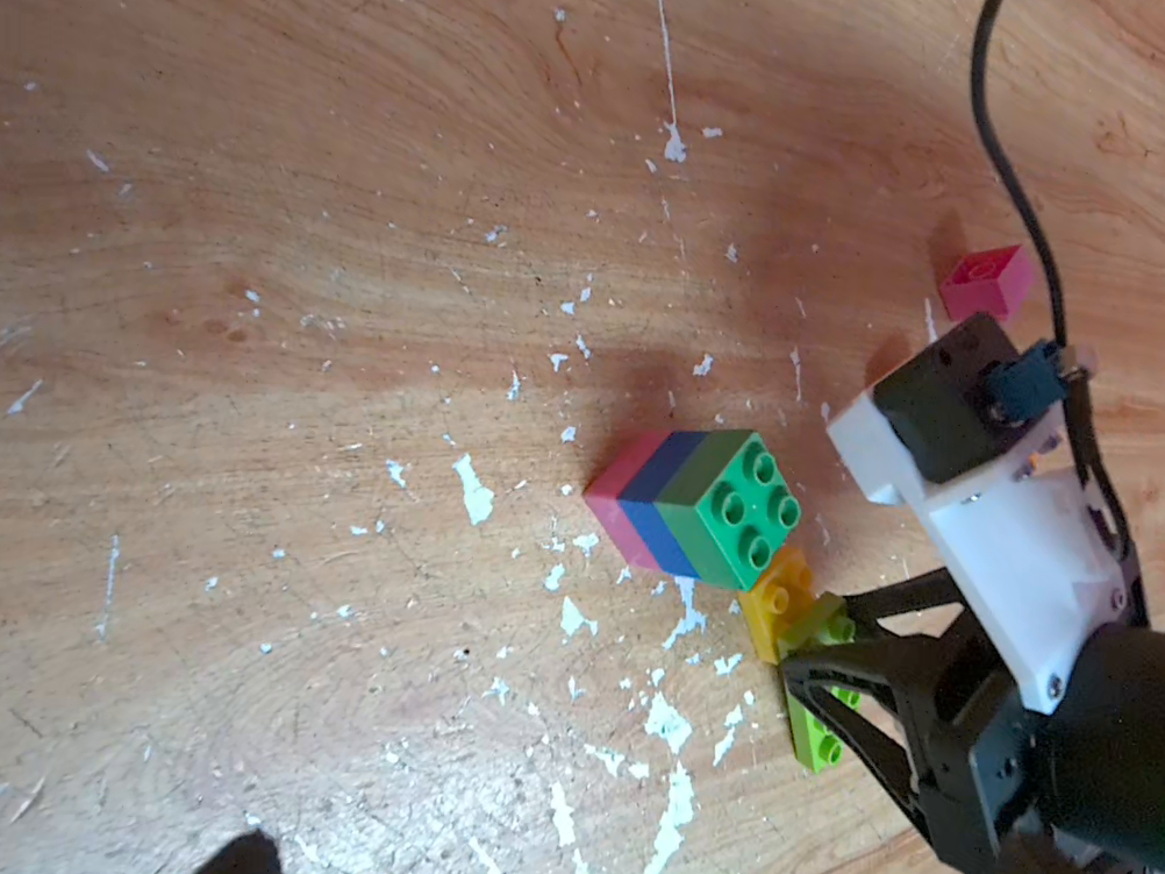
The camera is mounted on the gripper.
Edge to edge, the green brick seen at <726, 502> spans 4 cm.
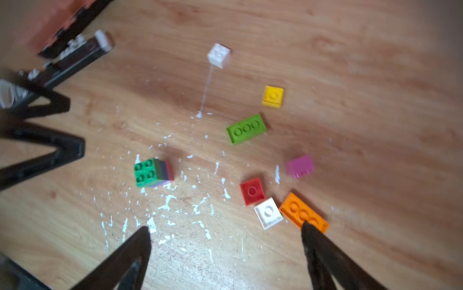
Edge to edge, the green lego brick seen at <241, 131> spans 3 cm.
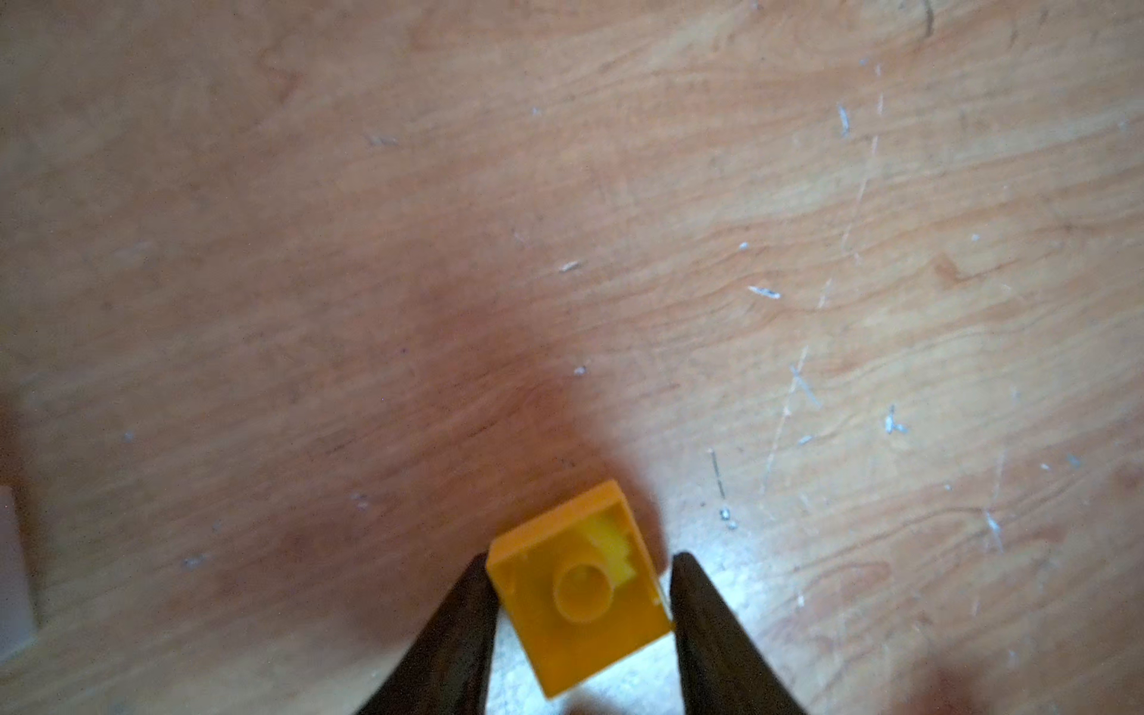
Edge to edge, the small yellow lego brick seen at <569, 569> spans 3 cm.
